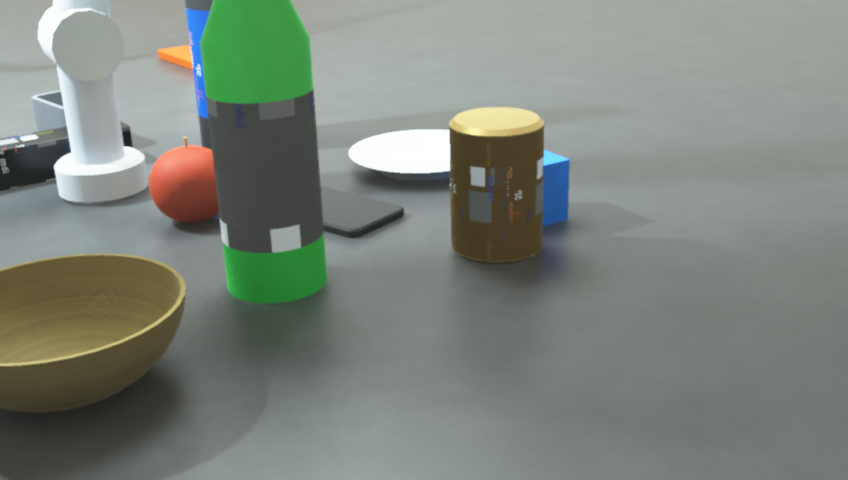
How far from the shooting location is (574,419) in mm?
572

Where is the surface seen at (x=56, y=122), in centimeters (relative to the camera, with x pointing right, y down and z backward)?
(-40.2, -12.9, -108.6)

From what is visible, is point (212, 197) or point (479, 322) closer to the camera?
point (479, 322)

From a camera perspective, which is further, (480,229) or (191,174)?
(191,174)

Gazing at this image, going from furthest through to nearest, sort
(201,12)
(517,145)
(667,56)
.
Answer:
(667,56) > (201,12) > (517,145)

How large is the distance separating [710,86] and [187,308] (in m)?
0.84

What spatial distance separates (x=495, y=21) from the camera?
1814 millimetres

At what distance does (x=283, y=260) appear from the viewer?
0.72 metres

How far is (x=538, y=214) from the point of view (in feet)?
2.56

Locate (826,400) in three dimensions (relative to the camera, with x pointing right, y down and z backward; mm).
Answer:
(236, 94, -583)

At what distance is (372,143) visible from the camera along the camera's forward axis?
1.05m

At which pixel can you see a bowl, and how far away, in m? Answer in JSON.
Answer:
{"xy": [80, 321], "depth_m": 0.675}

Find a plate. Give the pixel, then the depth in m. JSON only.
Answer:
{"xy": [406, 154], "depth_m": 1.050}

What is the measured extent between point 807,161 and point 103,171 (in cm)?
69.1

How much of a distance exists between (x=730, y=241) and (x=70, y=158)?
0.62 meters

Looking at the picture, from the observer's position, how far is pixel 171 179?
2.795 ft

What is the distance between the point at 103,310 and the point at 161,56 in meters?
0.97

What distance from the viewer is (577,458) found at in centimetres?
53.6

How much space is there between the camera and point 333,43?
65.42 inches
